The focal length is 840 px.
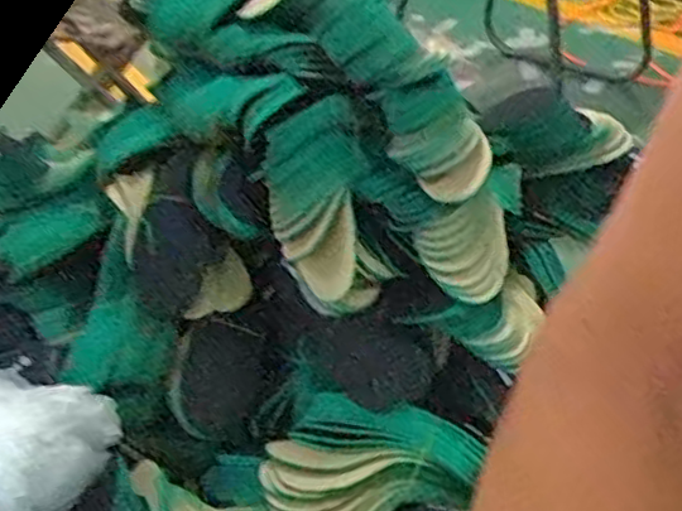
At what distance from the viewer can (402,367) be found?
94.5 centimetres

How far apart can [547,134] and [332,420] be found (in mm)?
453

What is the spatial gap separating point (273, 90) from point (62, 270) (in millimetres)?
425

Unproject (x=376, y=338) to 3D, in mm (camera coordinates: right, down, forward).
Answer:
(40, 93, 934)

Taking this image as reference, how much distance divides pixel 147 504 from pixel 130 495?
2.3cm

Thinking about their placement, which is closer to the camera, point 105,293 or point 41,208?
point 105,293

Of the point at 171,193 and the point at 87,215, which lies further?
the point at 87,215

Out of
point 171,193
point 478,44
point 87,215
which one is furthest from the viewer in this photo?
point 478,44

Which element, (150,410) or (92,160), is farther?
(92,160)

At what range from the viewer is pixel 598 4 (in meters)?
2.202

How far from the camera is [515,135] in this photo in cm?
105.8

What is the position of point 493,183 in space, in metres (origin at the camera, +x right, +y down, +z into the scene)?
(0.183, -0.087, 1.010)

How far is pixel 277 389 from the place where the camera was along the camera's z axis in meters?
0.959

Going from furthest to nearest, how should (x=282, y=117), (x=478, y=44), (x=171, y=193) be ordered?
1. (x=478, y=44)
2. (x=171, y=193)
3. (x=282, y=117)

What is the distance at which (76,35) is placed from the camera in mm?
1494

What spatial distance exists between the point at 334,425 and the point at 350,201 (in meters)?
0.264

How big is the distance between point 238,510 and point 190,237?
0.303 m

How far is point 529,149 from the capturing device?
1.051 meters

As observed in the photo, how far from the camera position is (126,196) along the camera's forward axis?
3.426 ft

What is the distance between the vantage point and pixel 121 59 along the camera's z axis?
61.50 inches

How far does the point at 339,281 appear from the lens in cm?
90.2

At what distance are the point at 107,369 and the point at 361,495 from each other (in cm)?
33.2

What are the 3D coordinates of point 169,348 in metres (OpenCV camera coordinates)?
(-0.195, 0.106, 0.963)
